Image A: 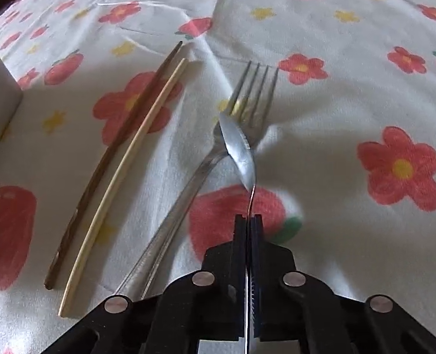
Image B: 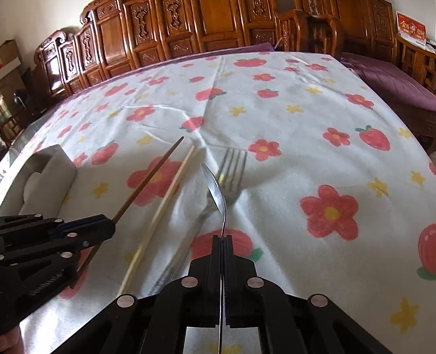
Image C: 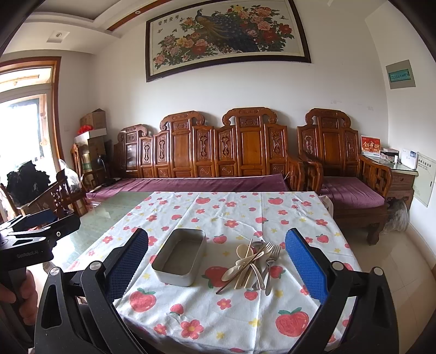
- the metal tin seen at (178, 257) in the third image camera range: 0.509 metres
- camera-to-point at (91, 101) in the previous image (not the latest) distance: 0.507 metres
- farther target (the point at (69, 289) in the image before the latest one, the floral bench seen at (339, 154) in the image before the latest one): the floral bench seen at (339, 154) in the image before the latest one
